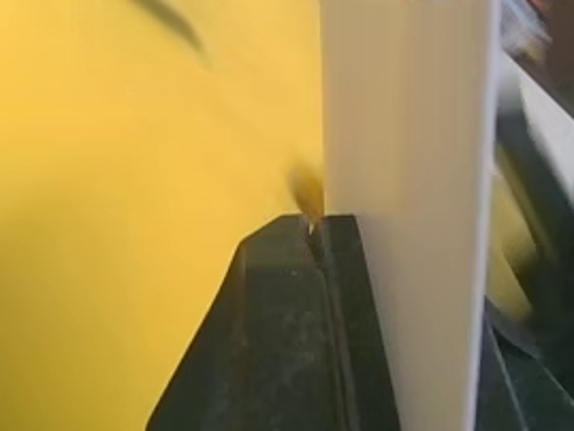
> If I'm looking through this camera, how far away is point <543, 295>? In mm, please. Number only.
222
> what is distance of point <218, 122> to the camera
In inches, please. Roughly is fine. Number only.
11
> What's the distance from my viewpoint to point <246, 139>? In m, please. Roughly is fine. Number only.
0.29
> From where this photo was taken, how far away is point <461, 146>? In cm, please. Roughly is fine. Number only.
6
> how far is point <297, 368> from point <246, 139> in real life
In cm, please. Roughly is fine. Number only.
23
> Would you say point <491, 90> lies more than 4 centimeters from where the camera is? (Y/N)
Y
